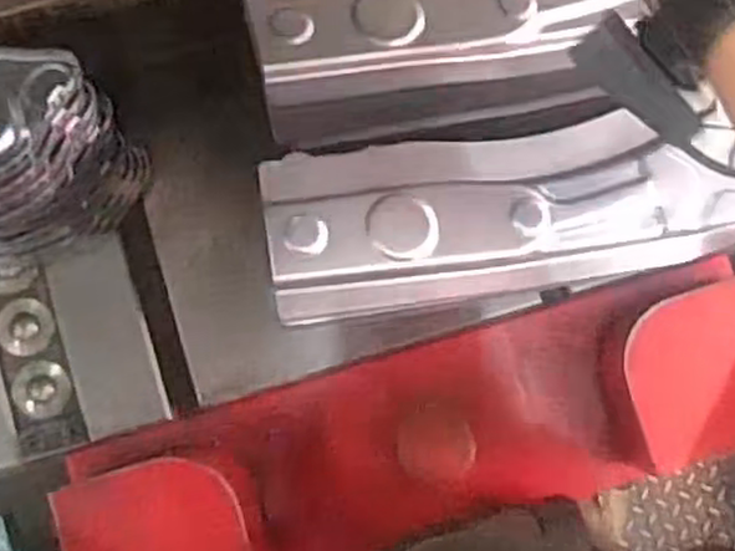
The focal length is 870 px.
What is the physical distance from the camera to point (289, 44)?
531 mm

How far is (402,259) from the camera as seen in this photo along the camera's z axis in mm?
541

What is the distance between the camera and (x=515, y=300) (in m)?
0.663

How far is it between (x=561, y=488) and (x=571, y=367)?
3.80 inches

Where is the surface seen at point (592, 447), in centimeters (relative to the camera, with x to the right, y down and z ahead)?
(17.4, 13.2, 65.7)

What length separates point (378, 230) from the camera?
540 mm

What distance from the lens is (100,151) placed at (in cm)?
59.9

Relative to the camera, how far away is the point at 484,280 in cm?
55.3

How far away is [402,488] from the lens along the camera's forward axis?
660mm

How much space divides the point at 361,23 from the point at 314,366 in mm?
252

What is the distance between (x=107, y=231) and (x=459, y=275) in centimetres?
29.5

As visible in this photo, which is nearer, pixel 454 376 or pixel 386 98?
pixel 386 98

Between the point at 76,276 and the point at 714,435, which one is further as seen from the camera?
the point at 76,276

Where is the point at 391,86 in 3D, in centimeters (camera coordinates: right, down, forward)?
(1.6, -11.8, 54.8)

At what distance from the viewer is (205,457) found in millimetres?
666

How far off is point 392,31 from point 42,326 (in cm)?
35.8

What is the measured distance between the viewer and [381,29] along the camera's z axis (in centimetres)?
53.8

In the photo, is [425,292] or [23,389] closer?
[425,292]

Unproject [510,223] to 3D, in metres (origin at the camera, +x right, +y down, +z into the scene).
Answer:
(0.092, -0.033, 0.549)

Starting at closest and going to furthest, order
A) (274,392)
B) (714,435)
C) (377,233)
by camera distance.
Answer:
(377,233) < (714,435) < (274,392)

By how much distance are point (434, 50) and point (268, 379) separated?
28.0cm

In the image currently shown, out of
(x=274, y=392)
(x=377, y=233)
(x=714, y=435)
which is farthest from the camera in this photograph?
(x=274, y=392)

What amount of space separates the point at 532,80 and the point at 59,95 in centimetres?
28.1
